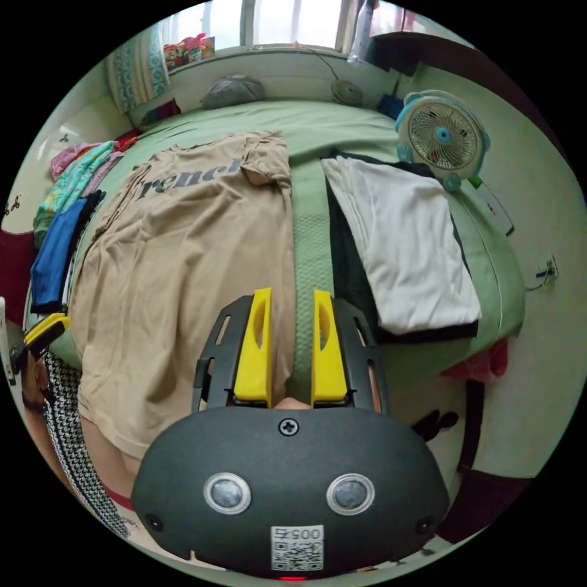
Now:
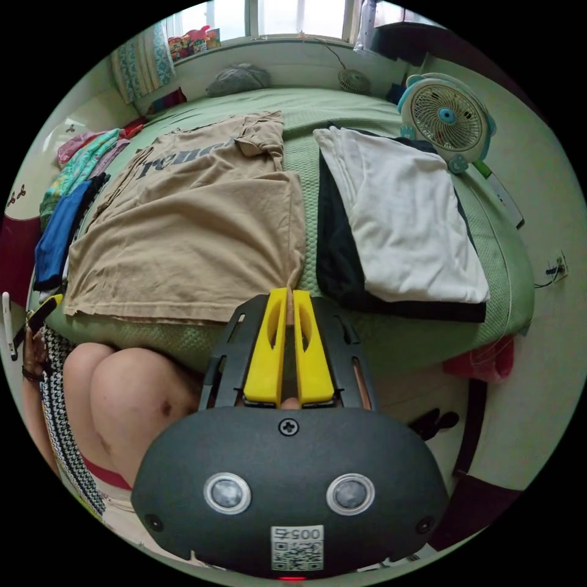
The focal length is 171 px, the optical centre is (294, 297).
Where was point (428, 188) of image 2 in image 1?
[427, 217]
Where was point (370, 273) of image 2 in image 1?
[385, 315]
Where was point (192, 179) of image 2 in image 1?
[198, 208]
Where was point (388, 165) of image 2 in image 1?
[392, 198]
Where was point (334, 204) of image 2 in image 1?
[347, 245]
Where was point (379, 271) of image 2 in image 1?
[391, 312]
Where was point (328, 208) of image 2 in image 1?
[341, 248]
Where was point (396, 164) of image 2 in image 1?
[399, 196]
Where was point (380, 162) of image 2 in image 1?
[385, 195]
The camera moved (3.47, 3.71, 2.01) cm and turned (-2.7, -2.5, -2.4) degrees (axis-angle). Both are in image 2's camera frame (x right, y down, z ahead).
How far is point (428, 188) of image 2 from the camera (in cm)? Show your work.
In image 1: (427, 217)
Lens distortion: too large to triangulate
Estimated depth: about 20.4 cm
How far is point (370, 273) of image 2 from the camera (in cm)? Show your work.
In image 1: (385, 315)
Lens distortion: too large to triangulate
Estimated depth: about 13.9 cm
